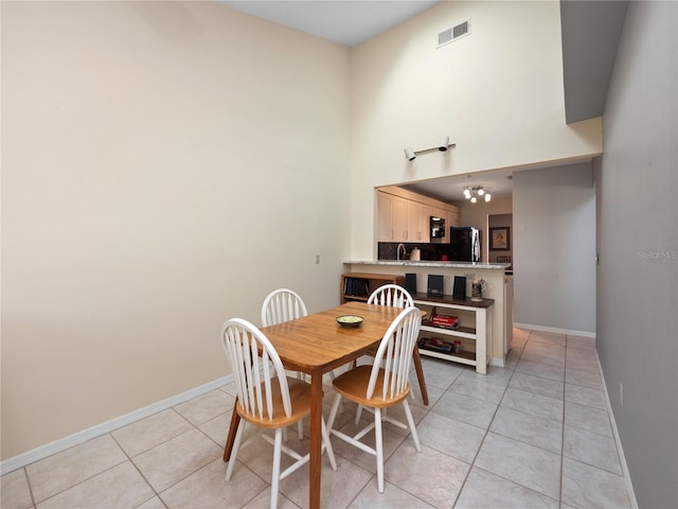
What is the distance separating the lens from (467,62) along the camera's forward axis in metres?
3.18

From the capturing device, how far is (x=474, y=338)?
2.98 meters

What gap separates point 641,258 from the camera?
4.27 feet

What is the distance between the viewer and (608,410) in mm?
2186

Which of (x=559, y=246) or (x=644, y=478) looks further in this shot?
(x=559, y=246)

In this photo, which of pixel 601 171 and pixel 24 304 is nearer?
pixel 24 304

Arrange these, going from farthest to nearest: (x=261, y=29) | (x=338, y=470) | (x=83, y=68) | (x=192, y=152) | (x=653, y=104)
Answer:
(x=261, y=29)
(x=192, y=152)
(x=83, y=68)
(x=338, y=470)
(x=653, y=104)

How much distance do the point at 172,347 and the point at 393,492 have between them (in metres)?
1.96

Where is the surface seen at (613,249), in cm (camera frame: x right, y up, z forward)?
(192, 3, 202)

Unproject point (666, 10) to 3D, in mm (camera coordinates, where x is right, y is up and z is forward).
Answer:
(1074, 800, 950)

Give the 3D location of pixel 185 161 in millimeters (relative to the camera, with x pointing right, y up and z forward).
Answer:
(-1301, 788, 2463)

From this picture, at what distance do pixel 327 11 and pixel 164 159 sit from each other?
98.0 inches

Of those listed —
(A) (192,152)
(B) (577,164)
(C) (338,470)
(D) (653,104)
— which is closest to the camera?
(D) (653,104)

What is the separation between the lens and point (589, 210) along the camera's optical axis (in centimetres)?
393

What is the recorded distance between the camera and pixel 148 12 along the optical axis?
2252mm

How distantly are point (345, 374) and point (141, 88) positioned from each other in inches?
102

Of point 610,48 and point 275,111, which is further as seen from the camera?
point 275,111

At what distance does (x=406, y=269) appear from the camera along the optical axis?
368cm

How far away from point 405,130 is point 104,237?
10.8 ft

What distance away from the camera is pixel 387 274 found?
3.79 m

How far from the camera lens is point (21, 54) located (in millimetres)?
1755

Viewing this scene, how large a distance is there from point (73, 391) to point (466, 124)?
13.6ft

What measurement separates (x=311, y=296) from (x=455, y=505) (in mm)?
2408
